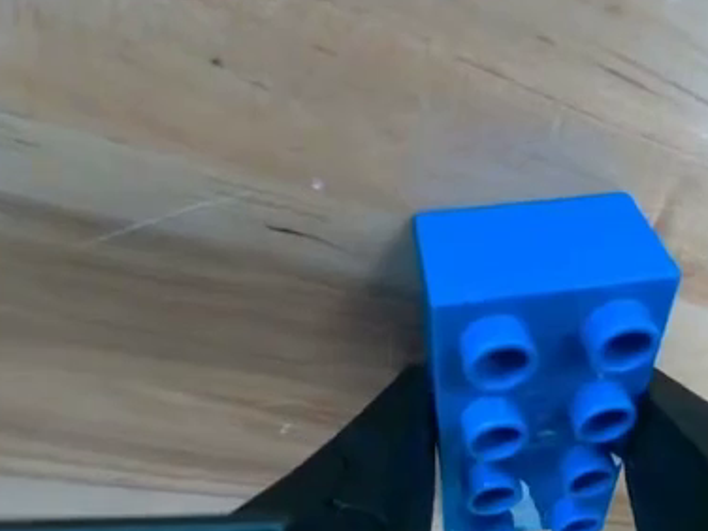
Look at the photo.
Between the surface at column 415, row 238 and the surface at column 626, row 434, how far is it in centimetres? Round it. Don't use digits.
four centimetres
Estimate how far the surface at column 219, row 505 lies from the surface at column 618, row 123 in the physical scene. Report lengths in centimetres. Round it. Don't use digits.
ten centimetres
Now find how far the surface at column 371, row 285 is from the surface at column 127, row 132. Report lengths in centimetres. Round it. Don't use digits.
four centimetres
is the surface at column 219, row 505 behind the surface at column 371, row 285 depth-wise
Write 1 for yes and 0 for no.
1
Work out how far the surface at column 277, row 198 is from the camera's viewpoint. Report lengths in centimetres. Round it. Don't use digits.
eight centimetres
